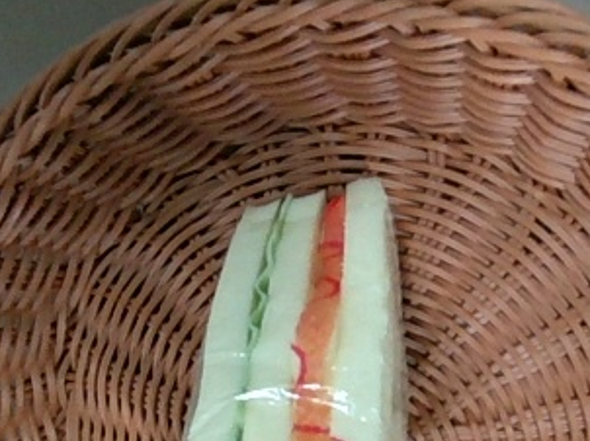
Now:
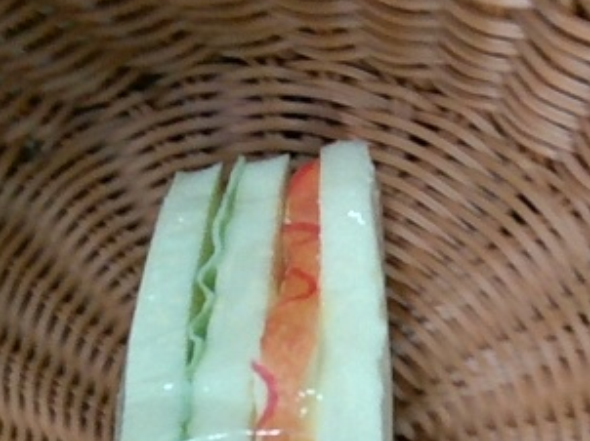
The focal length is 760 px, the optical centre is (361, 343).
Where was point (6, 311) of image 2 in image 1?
[127, 341]
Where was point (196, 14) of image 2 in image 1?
[270, 100]
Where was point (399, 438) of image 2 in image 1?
[451, 420]
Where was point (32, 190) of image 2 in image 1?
[143, 243]
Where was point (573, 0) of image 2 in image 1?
[564, 79]
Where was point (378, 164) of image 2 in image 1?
[420, 203]
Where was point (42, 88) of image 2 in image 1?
[150, 165]
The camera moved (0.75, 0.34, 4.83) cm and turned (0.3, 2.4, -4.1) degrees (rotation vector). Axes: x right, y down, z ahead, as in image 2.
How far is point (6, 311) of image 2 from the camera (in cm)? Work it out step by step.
Match in image 1: (127, 341)
Lens distortion: small
With the camera's turn undone = (127, 341) rotated by (-0.3, -2.4, 4.1) degrees = (92, 327)
Parallax in x = 92 − 6 = 86 px
Pixels from centre = 92 − 361 = -269 px
Depth = (focal length × move right − pixels from centre × move ahead) ÷ parallax = (760 × 0.75 − (-269) × 4.83) ÷ 86 = (570 − (-1299.27)) ÷ 86 = 1869.27 ÷ 86 = 21.7 cm
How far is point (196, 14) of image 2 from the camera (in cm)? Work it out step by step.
Match in image 1: (270, 100)
Lens distortion: small
With the camera's turn undone = (270, 100) rotated by (-0.3, -2.4, 4.1) degrees = (255, 96)
Parallax in y = 96 − 14 = 82 px
Pixels from centre = 96 − 343 = -247 px
Depth = (focal length × move down − pixels from centre × move ahead) ÷ parallax = (760 × 0.34 − (-247) × 4.83) ÷ 82 = (258.4 − (-1193.01)) ÷ 82 = 1451.41 ÷ 82 = 17.7 cm
